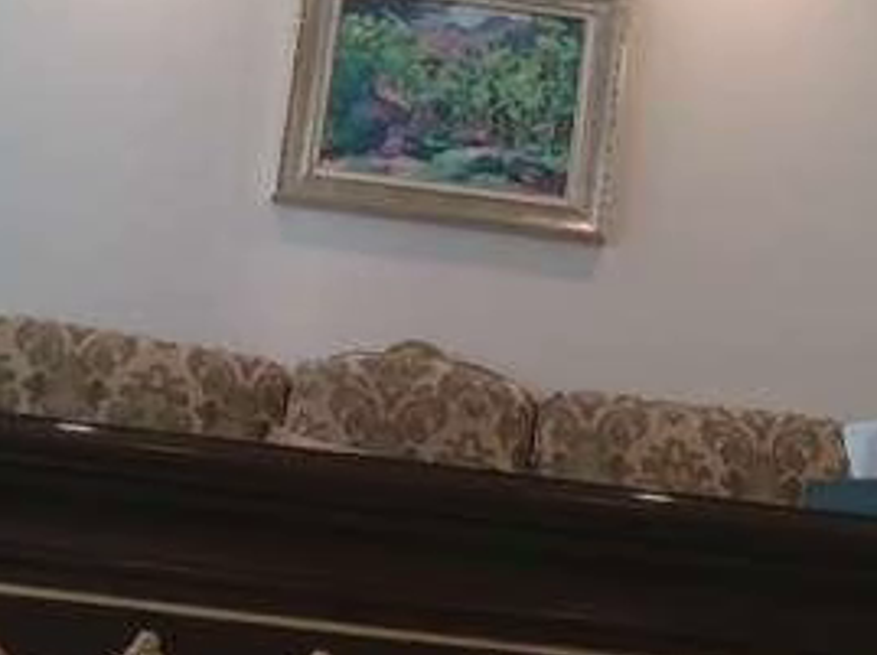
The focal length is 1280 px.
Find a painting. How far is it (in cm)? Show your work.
Pixel: (454, 92)
Opposite edges: (293, 73), (614, 114)
Size in the image = sqrt((614 - 293)^2 + (114 - 73)^2) = 324 px
Actual size: about 78.3 cm
Distance = focal length * actual size / size in the image = 1280 * 78.3 / 324 = 309.3 cm
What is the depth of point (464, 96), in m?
3.099
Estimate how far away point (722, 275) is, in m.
3.071
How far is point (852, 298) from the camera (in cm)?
307.4
